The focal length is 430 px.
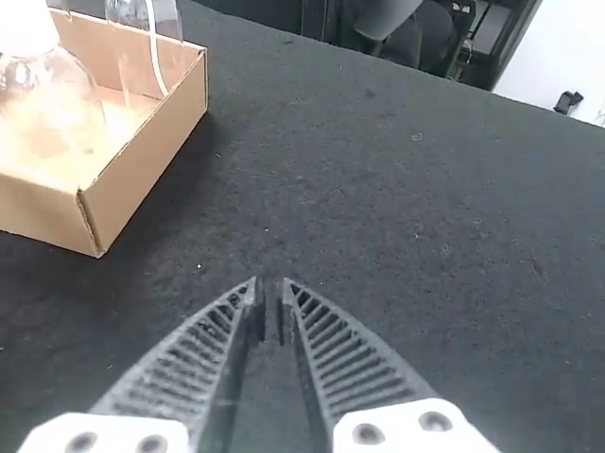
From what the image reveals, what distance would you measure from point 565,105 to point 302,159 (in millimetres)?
1205

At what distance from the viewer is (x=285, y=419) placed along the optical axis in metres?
0.19

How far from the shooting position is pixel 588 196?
1.007ft

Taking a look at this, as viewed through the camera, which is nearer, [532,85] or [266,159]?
[266,159]

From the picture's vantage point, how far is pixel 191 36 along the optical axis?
36.7cm

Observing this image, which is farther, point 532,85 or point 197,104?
point 532,85

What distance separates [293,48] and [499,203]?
21.8 centimetres

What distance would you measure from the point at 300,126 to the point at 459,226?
132mm

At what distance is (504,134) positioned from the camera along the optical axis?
33.9 cm

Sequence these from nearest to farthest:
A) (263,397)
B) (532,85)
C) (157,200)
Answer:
(263,397) < (157,200) < (532,85)

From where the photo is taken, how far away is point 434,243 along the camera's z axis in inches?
10.26

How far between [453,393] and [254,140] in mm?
198

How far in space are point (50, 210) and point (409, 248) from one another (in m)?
0.19

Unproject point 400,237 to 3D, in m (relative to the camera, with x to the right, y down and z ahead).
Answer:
(0.055, 0.006, 0.260)

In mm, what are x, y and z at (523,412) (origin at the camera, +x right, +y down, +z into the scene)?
(101, 88, 202)

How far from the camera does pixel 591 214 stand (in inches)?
11.63

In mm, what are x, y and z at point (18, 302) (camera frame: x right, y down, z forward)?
(-137, 36, 200)

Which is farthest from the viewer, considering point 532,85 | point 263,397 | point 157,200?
point 532,85

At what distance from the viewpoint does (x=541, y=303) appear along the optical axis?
244mm

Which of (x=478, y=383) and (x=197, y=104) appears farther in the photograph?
(x=197, y=104)

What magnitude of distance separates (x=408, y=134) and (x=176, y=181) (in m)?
0.17

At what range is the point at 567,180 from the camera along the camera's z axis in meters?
0.32

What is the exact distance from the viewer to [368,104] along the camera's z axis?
340 millimetres
